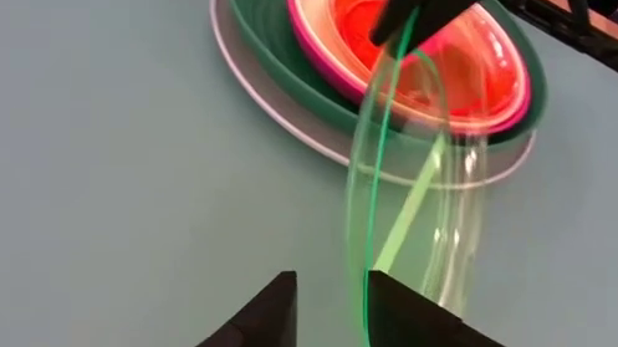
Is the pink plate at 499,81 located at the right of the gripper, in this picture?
Yes
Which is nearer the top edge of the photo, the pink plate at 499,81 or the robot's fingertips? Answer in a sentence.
The pink plate at 499,81 is nearer the top of the photo than the robot's fingertips.
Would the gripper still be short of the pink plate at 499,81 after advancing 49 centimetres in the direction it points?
No
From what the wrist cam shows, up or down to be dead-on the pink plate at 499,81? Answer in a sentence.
To line up on the pink plate at 499,81, the camera view shows the gripper should go up.
